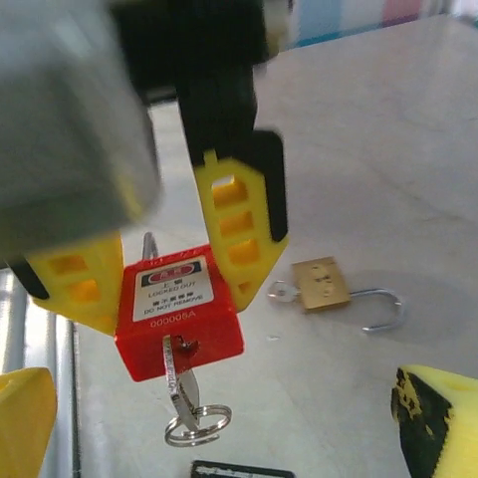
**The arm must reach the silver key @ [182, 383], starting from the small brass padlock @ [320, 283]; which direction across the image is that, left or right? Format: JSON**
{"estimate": "left"}

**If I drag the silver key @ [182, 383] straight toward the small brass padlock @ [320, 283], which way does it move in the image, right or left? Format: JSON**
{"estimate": "right"}

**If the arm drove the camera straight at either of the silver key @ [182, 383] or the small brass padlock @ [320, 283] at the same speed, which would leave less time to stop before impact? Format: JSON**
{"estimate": "the silver key"}

